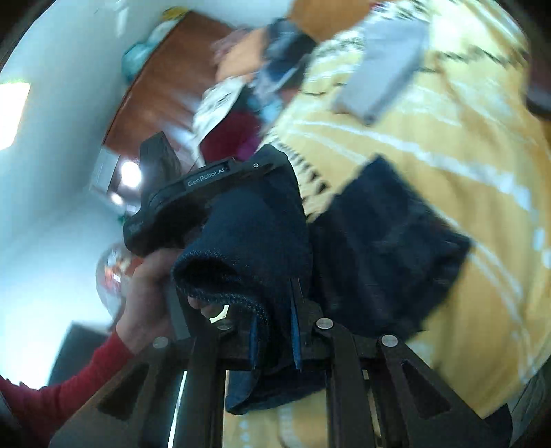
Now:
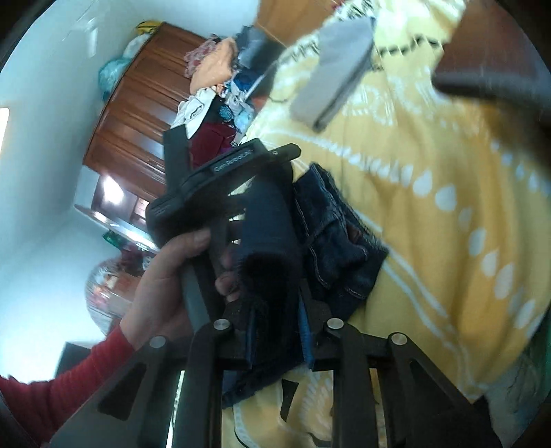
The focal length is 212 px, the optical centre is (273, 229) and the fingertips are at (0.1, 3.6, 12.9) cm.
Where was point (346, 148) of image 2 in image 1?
[409, 144]
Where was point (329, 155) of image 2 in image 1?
[389, 149]
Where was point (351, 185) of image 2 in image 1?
[421, 179]
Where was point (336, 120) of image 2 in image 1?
[391, 115]
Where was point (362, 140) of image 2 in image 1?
[427, 138]
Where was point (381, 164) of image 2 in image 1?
[455, 163]
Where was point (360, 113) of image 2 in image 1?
[419, 112]
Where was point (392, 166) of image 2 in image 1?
[470, 166]
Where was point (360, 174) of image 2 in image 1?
[430, 170]
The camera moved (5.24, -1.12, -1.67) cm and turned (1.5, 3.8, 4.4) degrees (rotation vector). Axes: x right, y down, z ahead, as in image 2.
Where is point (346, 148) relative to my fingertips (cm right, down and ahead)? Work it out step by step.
In image 1: (409, 144)
Lens distortion: too large to triangulate
Estimated depth ≈ 21.8 cm
Right of the camera ≈ 8.3 cm
Down from the camera ≈ -9.1 cm
Offset = (right, down, depth) − fingertips = (8.3, -9.1, 21.8) − (0.1, 3.6, 12.9) = (8.2, -12.7, 8.9) cm
If I closed now, would that point be between the fingertips? no
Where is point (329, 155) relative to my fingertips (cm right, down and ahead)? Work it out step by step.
In image 1: (389, 149)
Lens distortion: too large to triangulate
Estimated depth ≈ 24.9 cm
Right of the camera ≈ 7.0 cm
Down from the camera ≈ -9.2 cm
Offset = (right, down, depth) − fingertips = (7.0, -9.2, 24.9) − (0.1, 3.6, 12.9) = (6.9, -12.8, 12.0) cm
If I closed now, would that point be between the fingertips? no
